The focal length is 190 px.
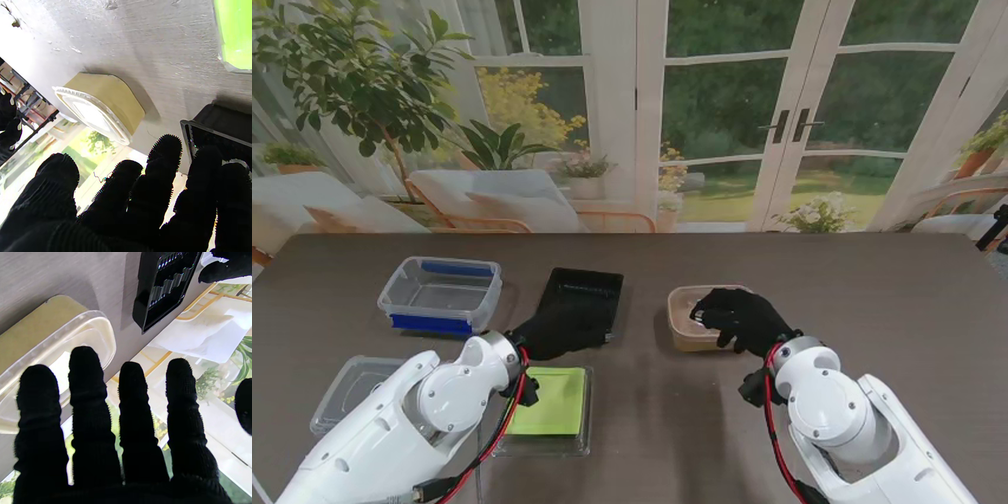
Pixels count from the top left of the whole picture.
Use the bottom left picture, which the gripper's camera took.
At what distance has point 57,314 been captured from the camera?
205mm

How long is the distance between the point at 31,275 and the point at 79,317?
5.7 centimetres

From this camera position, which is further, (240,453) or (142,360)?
(142,360)

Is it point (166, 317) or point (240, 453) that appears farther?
point (166, 317)

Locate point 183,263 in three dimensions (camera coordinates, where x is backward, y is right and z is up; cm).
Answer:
(-34.4, 10.5, 20.9)

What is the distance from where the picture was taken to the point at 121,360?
20.14 inches

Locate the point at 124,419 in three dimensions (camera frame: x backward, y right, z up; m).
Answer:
(-0.121, 0.000, -0.026)

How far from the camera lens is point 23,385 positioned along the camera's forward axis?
9.1 centimetres

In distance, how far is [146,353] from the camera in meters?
0.568

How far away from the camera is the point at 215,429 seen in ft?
1.406

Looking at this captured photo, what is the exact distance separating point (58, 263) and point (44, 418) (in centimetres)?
17.5

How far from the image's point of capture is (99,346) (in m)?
0.251

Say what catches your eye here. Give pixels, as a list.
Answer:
- clear lid [51,357]

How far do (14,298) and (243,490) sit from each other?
0.505 metres

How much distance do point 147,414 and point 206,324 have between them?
540mm

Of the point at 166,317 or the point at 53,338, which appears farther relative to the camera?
the point at 166,317

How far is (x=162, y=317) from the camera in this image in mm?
432

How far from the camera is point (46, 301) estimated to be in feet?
0.702
